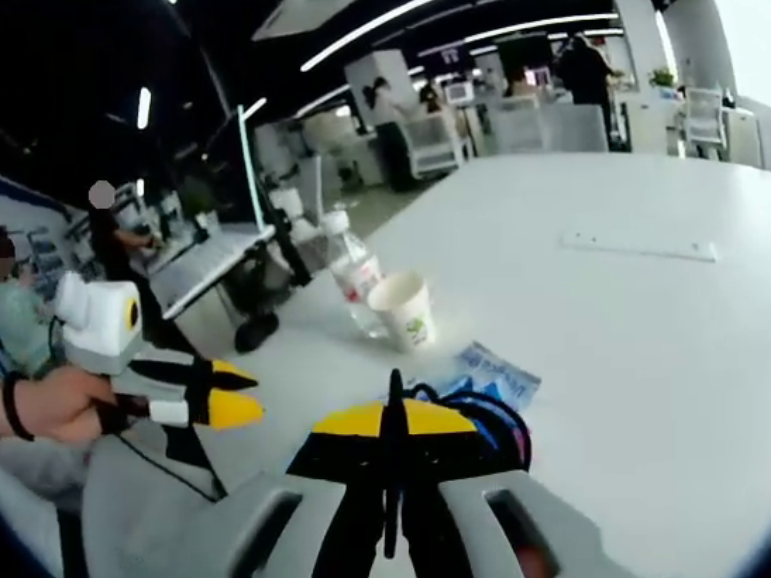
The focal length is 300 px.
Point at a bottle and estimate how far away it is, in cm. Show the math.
Position in the image: (351, 262)
Edges: (337, 282), (378, 263)
Span in the image = √((378 − 337)² + (282 − 263)²) = 45 px
Real span ≈ 5.6 cm
Distance = focal length × real span / span in the image = 300 × 5.6 / 45 = 37.3 cm
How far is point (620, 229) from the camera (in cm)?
40.0
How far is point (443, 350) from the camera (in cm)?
34.7
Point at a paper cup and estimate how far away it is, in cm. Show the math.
Position in the image: (412, 333)
Edges: (386, 278), (429, 342)
Span in the image = √((429 − 386)² + (342 − 278)²) = 77 px
Real span ≈ 9.6 cm
Distance = focal length × real span / span in the image = 300 × 9.6 / 77 = 37.4 cm
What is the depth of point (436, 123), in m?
2.376
